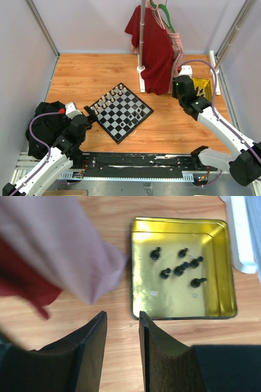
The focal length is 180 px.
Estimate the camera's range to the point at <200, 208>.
0.365 meters.
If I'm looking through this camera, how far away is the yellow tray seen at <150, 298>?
0.322 meters.
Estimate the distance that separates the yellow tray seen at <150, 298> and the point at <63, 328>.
0.162 meters.
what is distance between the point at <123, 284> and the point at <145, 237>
0.102 meters.
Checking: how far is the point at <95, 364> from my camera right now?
0.097 meters.
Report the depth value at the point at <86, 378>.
0.079 meters.
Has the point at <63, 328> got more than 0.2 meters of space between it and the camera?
Yes.
